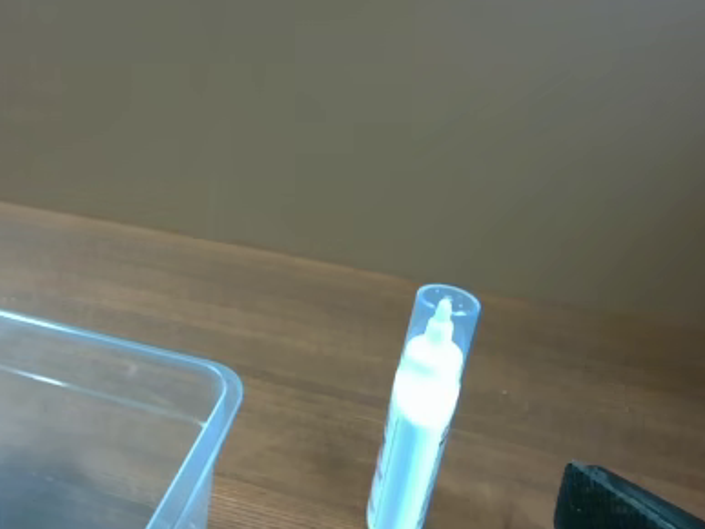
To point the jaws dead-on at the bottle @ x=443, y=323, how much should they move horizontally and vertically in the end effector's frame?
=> right by 2.7 inches, down by 2.4 inches
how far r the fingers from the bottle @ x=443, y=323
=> 7.5 inches
